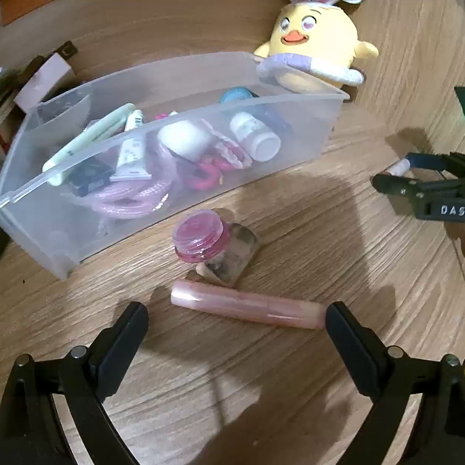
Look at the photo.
Point to a glossy pale pink cylindrical tube. It may not be in the frame, in which case answer "unknown".
(247, 306)

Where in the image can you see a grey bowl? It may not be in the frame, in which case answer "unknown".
unknown

